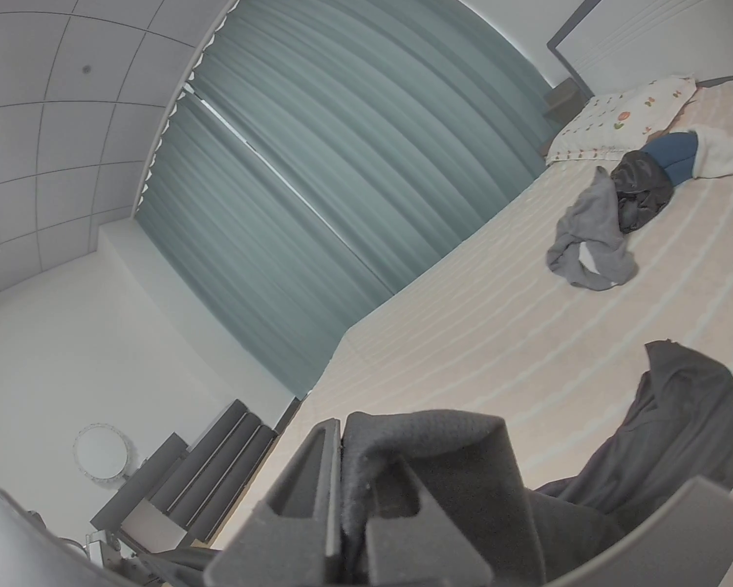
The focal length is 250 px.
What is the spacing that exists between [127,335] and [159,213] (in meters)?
1.303

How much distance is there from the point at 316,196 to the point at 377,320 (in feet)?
3.156

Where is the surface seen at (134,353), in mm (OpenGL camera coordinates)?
(-2198, -588, -1778)

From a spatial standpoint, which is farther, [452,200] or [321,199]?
[321,199]

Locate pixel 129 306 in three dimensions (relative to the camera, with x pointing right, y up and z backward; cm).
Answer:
(-243.6, -14.8, -193.5)

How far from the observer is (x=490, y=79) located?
1149 millimetres

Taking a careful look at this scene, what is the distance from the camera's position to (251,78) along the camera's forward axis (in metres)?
1.373

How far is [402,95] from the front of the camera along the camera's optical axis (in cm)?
128.9

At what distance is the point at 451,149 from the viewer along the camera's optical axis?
137.1 cm

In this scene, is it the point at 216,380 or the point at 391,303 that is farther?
the point at 216,380

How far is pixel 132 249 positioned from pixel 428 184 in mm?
2885

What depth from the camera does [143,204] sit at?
6.755 ft

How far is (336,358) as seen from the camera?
130.3 cm

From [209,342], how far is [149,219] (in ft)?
5.081

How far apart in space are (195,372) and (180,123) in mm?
2393

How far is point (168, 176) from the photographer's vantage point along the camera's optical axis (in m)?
1.844

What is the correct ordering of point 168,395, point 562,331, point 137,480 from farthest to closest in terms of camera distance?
point 168,395 → point 137,480 → point 562,331

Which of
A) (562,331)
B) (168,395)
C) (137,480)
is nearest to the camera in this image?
(562,331)

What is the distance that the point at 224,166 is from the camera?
169.8 centimetres

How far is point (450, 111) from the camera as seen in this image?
1.277 meters

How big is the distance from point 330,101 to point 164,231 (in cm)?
213.1

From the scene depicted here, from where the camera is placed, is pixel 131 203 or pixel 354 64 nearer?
pixel 354 64

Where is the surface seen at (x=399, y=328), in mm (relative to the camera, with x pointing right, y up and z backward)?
(134, -139, -1004)
